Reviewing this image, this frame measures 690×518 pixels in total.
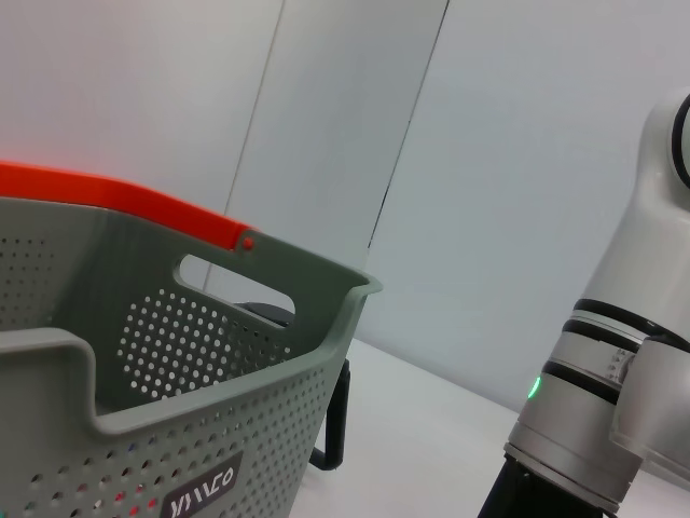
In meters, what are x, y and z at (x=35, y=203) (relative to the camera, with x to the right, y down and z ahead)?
(-0.213, -0.042, 0.467)

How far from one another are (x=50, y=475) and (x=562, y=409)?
0.829 feet

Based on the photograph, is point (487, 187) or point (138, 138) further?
point (487, 187)

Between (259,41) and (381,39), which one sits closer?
(259,41)

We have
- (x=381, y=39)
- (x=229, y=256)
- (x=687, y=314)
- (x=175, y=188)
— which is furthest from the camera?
(x=381, y=39)

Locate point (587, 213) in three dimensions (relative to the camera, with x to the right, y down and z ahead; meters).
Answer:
(0.337, -0.067, 0.896)

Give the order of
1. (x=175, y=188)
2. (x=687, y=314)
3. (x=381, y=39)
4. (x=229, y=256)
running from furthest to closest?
(x=381, y=39) > (x=175, y=188) > (x=229, y=256) > (x=687, y=314)

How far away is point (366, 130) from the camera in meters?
0.937

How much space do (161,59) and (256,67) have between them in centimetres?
13.7

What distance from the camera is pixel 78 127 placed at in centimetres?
50.2

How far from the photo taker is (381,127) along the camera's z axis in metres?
0.975

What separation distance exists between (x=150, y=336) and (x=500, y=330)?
570mm

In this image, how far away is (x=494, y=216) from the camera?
94.7 centimetres

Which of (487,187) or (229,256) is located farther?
(487,187)

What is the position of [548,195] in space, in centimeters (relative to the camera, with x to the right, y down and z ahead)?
(29.2, -9.3, 91.6)

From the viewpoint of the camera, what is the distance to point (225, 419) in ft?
0.963

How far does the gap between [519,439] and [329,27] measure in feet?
1.829

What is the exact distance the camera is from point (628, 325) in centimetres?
35.1

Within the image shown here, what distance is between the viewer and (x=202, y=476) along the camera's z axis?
29.5cm

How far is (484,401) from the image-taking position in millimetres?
905

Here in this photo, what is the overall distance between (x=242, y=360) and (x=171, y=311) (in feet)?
0.235

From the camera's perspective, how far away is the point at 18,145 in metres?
0.462

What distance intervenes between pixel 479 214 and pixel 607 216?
171 mm
